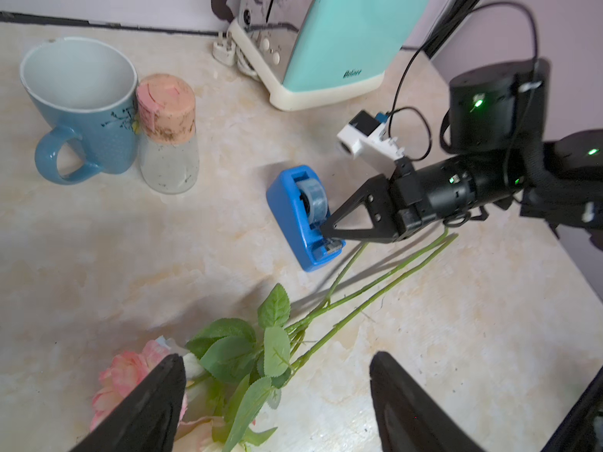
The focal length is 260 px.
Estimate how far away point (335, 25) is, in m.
0.33
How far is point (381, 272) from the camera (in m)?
0.36
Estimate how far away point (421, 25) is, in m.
0.68
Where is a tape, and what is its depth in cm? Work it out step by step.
Location: (309, 186)
Endpoints: (307, 179), (321, 222)
Apparent size = sqrt((321 - 307)^2 + (222 - 179)^2) = 45 px
Physical size ≈ 5.1 cm
Depth = focal length * physical size / apparent size = 260 * 5.1 / 45 = 29.5 cm
